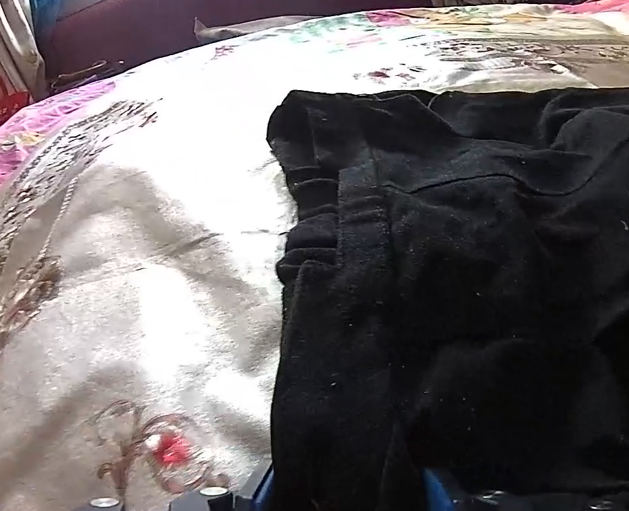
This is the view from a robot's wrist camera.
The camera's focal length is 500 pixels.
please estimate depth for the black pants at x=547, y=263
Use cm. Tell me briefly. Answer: Depth: 16.5 cm.
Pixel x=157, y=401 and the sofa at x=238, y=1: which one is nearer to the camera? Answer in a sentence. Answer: Pixel x=157, y=401 is closer.
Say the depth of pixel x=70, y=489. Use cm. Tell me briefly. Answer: Close to 15.4 cm.
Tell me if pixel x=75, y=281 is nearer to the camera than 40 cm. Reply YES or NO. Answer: YES
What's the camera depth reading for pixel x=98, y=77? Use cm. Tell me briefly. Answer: Approximately 165.5 cm.
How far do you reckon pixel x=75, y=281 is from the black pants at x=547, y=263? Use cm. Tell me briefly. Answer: Looks like 24.7 cm.
